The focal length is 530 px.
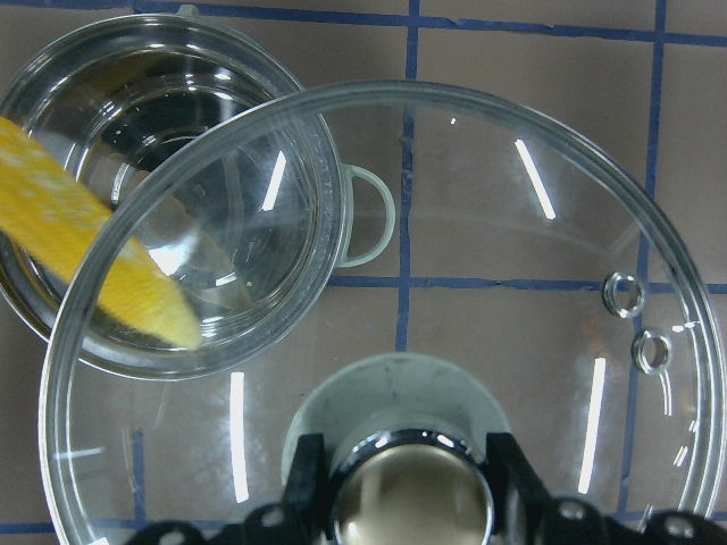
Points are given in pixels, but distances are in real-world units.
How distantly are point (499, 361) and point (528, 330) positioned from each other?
0.136 feet

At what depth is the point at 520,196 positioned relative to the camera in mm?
494

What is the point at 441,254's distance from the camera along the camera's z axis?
0.496 metres

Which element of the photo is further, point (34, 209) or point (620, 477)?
point (620, 477)

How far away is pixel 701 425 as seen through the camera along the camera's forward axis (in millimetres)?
202

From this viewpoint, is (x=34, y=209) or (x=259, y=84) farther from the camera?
(x=259, y=84)

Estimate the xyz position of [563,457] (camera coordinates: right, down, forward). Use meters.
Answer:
(0.193, 0.188, 0.524)

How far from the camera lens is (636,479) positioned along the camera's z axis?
0.534m

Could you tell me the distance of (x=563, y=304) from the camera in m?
0.511

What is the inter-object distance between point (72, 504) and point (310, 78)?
386mm

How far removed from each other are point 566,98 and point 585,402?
0.296m

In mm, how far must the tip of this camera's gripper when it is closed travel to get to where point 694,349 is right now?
121

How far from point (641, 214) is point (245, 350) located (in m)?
0.272

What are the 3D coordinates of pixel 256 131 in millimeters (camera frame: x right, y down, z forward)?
(-40, -49, 186)

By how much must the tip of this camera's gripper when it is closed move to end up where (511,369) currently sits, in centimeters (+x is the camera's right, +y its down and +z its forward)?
(12.7, 3.8, 35.2)

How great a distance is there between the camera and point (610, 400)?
0.523 m

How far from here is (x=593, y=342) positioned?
517 millimetres

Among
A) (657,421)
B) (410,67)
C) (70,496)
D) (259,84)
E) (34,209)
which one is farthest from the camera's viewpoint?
(657,421)

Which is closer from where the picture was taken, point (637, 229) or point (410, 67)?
point (637, 229)

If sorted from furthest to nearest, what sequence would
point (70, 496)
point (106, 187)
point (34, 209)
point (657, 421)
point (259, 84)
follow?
point (657, 421) > point (106, 187) > point (259, 84) > point (34, 209) > point (70, 496)

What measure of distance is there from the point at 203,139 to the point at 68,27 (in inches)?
14.72

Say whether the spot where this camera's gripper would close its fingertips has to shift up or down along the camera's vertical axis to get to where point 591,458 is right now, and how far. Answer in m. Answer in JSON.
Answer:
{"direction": "down", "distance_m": 0.130}

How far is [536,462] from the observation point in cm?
52.2

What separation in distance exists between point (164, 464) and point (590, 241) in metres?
0.422

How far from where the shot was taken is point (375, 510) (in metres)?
0.130

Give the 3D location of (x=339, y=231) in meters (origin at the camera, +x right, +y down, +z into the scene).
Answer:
(-0.021, -0.026, 0.358)

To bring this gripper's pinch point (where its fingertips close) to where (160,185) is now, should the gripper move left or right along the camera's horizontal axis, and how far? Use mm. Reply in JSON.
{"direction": "left", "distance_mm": 84}
